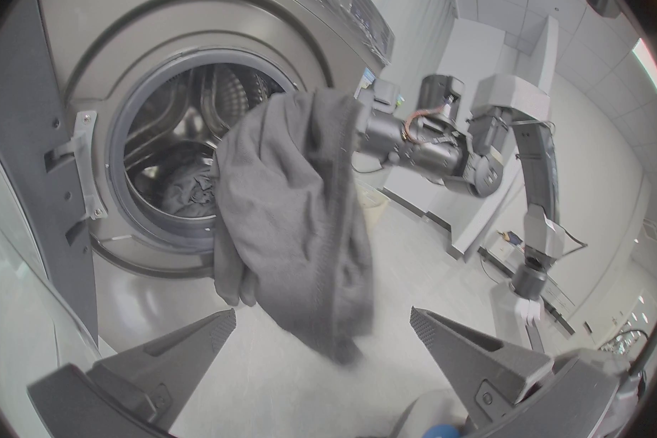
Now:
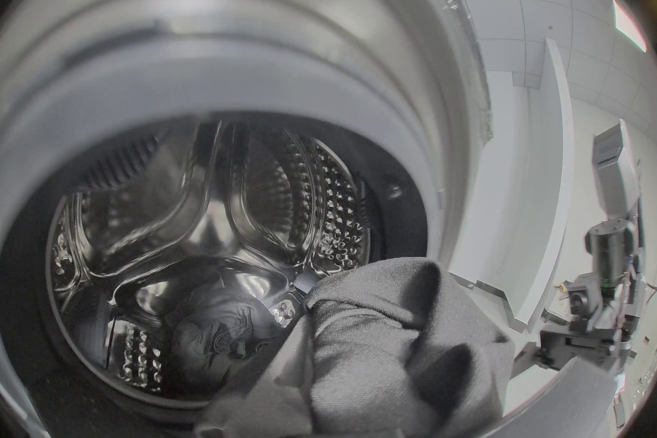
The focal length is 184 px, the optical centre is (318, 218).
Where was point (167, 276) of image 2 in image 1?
[157, 161]
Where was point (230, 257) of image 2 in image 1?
[202, 142]
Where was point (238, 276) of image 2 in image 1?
[207, 159]
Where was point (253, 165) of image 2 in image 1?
[218, 82]
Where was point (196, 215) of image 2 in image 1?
[178, 115]
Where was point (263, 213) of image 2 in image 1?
[224, 115]
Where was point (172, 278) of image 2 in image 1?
[160, 163]
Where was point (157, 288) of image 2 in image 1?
[151, 171]
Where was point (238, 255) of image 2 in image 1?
[207, 142]
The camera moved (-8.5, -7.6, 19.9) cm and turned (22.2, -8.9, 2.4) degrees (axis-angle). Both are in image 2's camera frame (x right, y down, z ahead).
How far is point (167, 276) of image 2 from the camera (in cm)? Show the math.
Same point in image 1: (157, 161)
Lens distortion: too large to triangulate
Depth by eye ≈ 26.9 cm
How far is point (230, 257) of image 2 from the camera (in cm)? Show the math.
Same point in image 1: (202, 142)
Lens distortion: too large to triangulate
Depth by eye ≈ 32.7 cm
